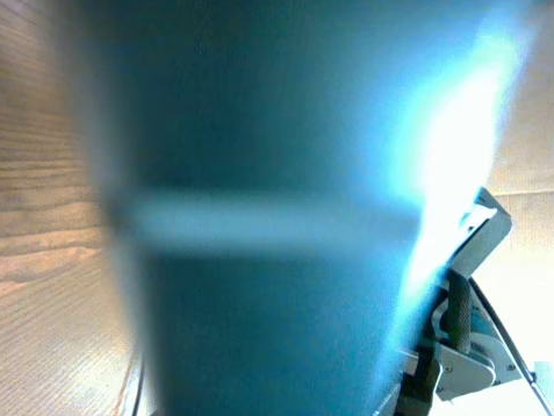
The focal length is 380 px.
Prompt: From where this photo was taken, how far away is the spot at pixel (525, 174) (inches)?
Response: It's roughly 35.3 in from the lens.

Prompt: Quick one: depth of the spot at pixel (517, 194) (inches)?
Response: Roughly 35.6 in.

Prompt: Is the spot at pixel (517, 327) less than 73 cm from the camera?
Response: No.

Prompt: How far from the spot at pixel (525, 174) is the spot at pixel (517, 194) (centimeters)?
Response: About 4.8 cm.

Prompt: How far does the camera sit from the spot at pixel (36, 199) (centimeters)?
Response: Approximately 27.9 cm.

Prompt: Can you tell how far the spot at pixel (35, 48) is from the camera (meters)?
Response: The depth is 0.288 m.

